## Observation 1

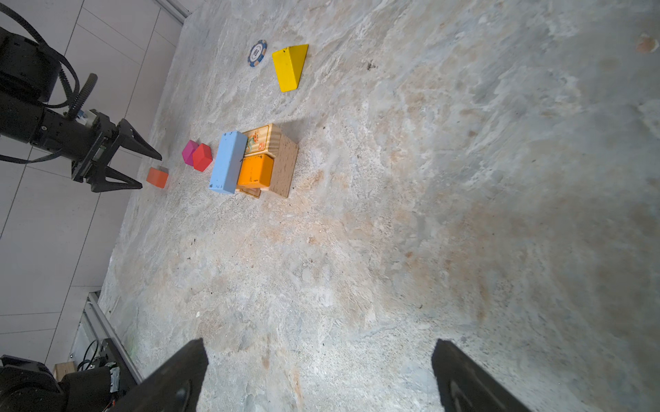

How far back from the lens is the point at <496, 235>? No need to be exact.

Its depth is about 15cm.

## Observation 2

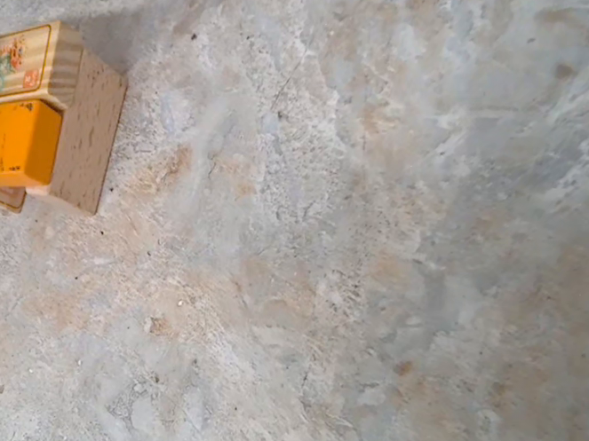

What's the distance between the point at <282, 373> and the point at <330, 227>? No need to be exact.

~5cm

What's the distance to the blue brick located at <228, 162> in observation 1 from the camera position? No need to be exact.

Depth: 24cm.

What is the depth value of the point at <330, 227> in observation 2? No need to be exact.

21cm, roughly.

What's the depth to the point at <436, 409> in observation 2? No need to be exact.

The depth is 18cm.

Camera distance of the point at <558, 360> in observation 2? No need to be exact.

Roughly 17cm.

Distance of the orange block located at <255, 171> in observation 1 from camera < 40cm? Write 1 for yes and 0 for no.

1

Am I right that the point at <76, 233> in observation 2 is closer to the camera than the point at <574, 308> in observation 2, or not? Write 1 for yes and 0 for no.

0

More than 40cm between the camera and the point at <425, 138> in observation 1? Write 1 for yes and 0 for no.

0

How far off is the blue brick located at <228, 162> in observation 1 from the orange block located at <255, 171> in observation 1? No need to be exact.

They're about 3cm apart.

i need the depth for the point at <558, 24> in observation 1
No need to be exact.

It's roughly 15cm from the lens.

